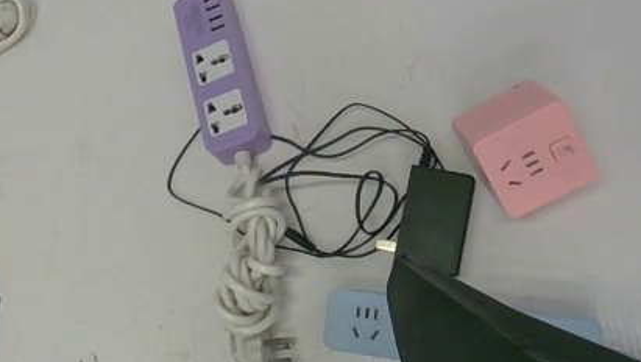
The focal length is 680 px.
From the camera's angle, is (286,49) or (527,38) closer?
(527,38)

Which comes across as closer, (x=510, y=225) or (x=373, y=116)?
(x=510, y=225)

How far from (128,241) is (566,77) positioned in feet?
1.226

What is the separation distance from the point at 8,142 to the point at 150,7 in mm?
203

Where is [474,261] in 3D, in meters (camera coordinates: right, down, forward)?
(0.105, 0.056, 0.498)

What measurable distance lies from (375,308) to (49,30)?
0.450 meters

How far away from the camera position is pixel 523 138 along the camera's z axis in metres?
0.440

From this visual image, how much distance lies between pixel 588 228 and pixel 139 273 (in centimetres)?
35.0

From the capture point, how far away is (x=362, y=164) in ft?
1.774

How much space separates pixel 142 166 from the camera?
59.8 centimetres

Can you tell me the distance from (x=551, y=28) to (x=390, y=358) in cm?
26.8

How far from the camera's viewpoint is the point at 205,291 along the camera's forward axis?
55.2 centimetres

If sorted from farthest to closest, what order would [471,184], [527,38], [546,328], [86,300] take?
[86,300]
[527,38]
[471,184]
[546,328]

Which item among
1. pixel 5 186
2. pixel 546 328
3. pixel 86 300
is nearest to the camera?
pixel 546 328

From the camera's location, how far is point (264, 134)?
1.812 feet

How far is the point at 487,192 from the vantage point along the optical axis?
0.507m

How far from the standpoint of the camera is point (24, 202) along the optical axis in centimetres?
62.7

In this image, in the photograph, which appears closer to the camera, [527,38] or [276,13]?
[527,38]

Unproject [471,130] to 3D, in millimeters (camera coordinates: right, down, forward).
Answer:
(94, -33, 457)

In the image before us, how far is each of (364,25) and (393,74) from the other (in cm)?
5.2

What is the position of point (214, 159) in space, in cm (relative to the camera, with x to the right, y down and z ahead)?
(-9.4, -1.9, 58.0)

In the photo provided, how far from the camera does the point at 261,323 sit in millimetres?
501

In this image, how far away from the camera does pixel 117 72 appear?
63.4cm
